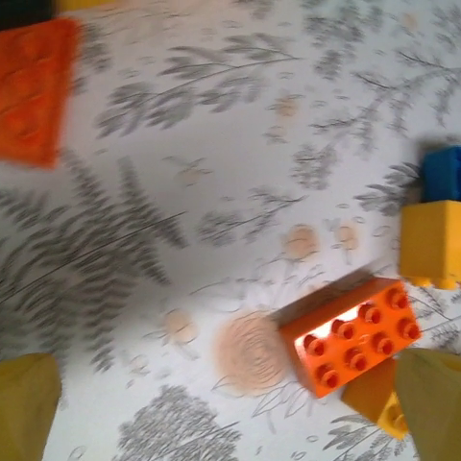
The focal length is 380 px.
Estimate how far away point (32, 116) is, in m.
0.151
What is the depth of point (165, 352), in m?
0.171
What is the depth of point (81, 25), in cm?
16.8
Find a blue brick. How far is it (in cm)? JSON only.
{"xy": [460, 173], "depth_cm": 19.2}
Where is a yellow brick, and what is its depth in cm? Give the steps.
Position in the image: (449, 237)
Opposite edges: (447, 288), (451, 201)
Apparent span = √((451 - 447)² + (288 - 201)²) = 87 px
Actual span ≈ 4.2 cm
Distance = focal length · actual span / apparent span = 380 · 4.2 / 87 = 18.3 cm
